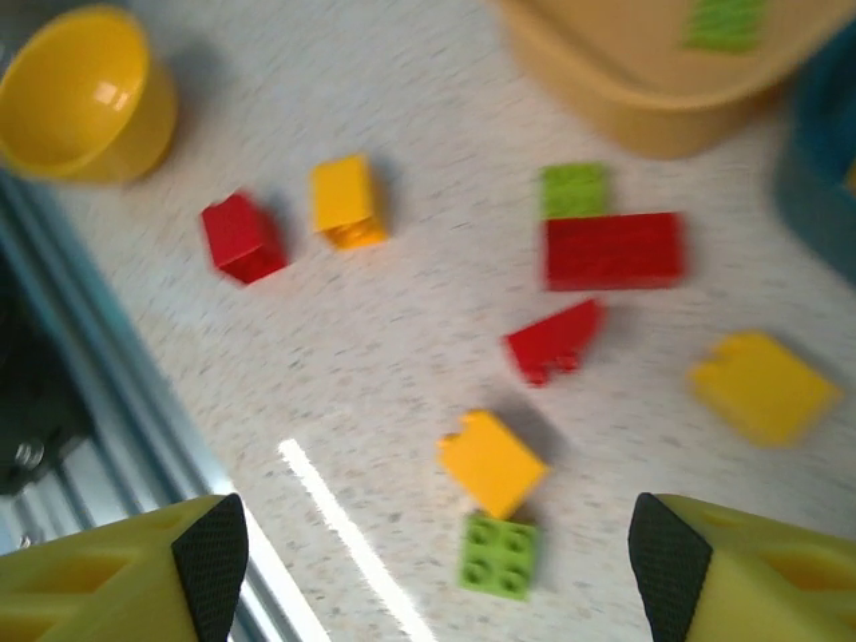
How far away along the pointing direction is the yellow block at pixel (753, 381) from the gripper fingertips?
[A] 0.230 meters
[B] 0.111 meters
B
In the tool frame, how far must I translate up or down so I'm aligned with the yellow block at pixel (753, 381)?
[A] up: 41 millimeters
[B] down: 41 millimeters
B
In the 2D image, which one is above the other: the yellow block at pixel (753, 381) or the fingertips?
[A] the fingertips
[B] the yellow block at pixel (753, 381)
B
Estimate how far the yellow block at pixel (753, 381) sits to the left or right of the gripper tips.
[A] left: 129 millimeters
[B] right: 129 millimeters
B
